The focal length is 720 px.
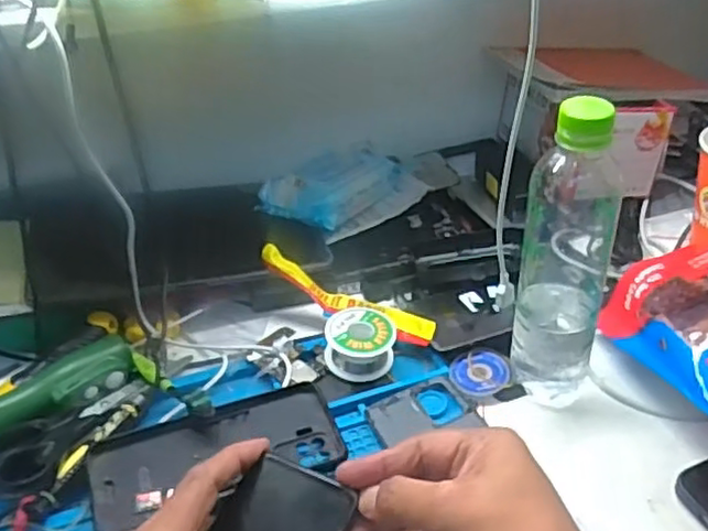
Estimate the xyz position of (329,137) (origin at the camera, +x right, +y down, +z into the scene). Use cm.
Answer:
(-2.7, -14.6, 82.1)

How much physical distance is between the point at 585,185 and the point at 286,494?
0.26 meters

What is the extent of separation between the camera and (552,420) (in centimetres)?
52.7

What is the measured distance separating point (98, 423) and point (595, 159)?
1.247 ft

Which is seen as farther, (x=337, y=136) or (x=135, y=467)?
(x=337, y=136)

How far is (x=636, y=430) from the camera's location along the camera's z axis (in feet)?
1.68

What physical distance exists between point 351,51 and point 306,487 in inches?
20.66

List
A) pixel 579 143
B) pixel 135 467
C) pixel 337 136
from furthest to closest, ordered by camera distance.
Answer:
pixel 337 136, pixel 135 467, pixel 579 143

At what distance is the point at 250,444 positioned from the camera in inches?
16.40

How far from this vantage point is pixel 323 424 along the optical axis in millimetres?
514

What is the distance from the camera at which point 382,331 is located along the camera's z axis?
558mm

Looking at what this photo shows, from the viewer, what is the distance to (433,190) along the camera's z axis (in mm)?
739

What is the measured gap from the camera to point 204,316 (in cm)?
63.3

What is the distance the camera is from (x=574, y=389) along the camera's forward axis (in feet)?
1.78

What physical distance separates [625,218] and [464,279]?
203mm

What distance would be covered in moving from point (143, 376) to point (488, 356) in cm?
26.9

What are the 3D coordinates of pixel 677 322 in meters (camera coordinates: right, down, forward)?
(0.244, 0.043, 0.530)

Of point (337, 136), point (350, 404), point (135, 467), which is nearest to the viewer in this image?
point (135, 467)

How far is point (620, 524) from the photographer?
452mm

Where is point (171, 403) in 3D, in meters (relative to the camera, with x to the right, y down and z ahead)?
(-0.136, 0.103, 0.545)

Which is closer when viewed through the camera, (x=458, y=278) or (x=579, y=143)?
(x=579, y=143)

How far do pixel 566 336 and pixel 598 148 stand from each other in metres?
0.14
